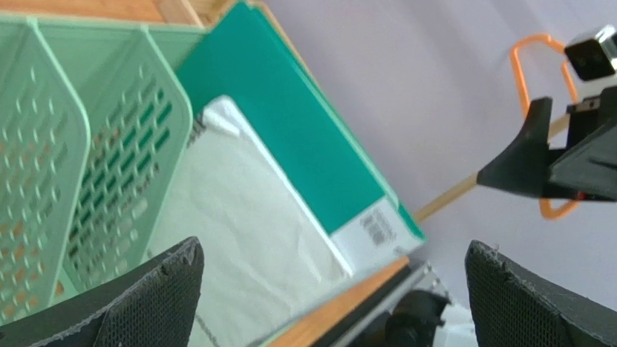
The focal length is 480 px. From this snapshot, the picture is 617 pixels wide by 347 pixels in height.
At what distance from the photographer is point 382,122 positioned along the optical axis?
0.958m

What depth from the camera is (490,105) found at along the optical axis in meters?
0.837

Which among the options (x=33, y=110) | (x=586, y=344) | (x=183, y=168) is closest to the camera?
(x=586, y=344)

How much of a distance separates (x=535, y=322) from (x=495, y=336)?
2.5 centimetres

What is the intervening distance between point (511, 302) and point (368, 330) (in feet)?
2.100

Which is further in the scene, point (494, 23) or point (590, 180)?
point (494, 23)

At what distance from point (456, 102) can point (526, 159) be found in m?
0.449

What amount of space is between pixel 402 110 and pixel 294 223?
1.946 ft

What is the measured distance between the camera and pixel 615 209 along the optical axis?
758mm

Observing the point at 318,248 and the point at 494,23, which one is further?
the point at 494,23

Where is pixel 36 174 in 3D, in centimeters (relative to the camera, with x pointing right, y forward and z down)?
(-18.1, 33.1, 0.1)

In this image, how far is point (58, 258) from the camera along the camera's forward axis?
0.340 meters

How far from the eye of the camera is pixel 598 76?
17.09 inches

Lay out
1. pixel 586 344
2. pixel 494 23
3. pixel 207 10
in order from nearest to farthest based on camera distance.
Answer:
pixel 586 344
pixel 494 23
pixel 207 10

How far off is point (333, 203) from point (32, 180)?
0.708ft

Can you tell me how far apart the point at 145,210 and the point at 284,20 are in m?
0.734

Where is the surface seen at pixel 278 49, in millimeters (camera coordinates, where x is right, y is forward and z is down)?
(-24, 393, -99)

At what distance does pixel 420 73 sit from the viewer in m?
0.898

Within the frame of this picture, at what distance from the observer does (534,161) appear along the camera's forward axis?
44.2 centimetres

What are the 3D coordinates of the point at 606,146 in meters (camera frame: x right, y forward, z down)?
(0.231, 0.358, -0.021)

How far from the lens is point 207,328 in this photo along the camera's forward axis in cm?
45.4

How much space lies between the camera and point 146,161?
39.2 cm
